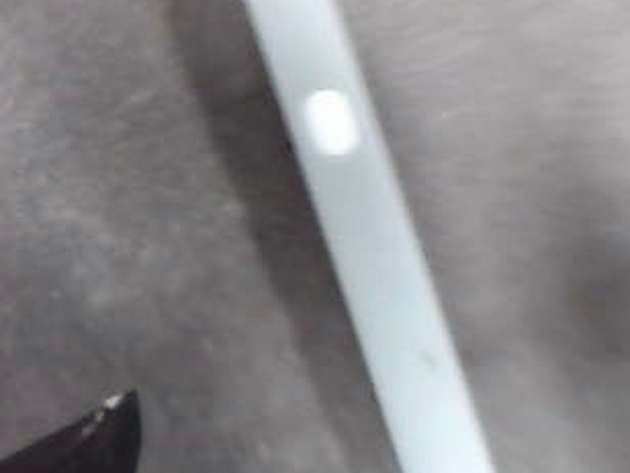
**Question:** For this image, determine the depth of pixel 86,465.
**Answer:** The depth at pixel 86,465 is 4.6 inches.

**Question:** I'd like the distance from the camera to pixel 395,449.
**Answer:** The estimated depth of pixel 395,449 from the camera is 7.8 inches.

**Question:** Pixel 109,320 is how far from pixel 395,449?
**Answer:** The distance separating pixel 395,449 and pixel 109,320 is roughly 2.7 inches.

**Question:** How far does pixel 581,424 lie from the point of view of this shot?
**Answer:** From where the picture was taken, pixel 581,424 is about 8.0 inches away.

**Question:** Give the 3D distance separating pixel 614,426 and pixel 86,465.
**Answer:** Taking depth into account, pixel 614,426 and pixel 86,465 are 5.0 inches apart.

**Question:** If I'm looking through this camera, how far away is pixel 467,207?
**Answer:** The distance between the camera and pixel 467,207 comes out to 8.6 inches.

